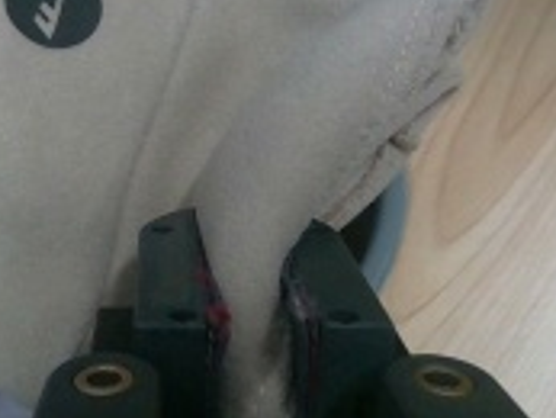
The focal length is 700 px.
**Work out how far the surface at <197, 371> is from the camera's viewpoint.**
~7.6 cm

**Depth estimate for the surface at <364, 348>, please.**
~7.7 cm

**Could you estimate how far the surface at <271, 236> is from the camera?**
~9.9 cm

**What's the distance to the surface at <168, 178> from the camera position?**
~12.7 cm

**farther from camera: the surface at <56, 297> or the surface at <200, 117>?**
The surface at <200, 117>

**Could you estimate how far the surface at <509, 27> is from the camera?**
~24.0 cm

